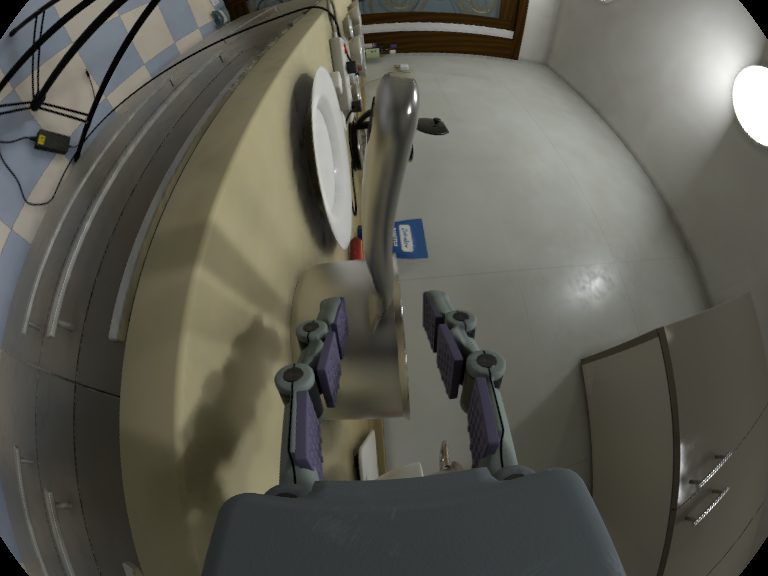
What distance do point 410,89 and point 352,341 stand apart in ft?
0.593

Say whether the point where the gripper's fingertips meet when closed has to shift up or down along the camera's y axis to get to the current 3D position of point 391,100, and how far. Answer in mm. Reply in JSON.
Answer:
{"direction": "up", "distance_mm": 65}

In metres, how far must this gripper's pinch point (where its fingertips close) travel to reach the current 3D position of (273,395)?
0.098

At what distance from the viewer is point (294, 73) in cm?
23.5

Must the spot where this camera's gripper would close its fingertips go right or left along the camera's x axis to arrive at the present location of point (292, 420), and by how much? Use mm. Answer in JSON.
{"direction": "left", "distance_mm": 29}

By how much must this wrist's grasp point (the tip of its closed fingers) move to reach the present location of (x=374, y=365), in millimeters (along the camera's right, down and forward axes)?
(-8, 39, 68)

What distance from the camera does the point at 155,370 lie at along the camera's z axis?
87 mm

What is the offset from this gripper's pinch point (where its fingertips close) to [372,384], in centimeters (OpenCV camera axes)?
(-1.0, 5.6, 7.1)

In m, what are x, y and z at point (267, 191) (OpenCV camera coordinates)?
(-0.088, -0.073, 0.187)

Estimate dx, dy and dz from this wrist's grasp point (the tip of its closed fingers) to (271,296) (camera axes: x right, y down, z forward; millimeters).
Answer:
(-82, -15, 49)

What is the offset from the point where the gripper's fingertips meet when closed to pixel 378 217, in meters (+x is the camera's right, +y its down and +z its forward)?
(-0.003, -0.044, -0.049)

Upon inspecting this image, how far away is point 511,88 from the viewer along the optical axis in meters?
1.268

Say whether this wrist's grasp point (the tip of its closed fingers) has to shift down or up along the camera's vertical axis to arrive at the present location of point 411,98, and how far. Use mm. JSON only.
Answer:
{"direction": "up", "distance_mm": 66}

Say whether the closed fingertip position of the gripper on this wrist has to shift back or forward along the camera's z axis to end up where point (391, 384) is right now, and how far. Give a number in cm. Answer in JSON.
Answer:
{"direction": "forward", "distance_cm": 7.1}

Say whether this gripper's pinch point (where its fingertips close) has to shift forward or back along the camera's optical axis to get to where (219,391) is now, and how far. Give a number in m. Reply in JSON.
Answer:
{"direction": "back", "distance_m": 0.028}

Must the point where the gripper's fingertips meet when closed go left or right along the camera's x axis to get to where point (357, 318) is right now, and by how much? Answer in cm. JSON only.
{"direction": "left", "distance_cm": 2.2}

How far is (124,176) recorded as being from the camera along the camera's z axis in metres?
0.236

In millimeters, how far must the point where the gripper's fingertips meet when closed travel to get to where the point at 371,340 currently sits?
73
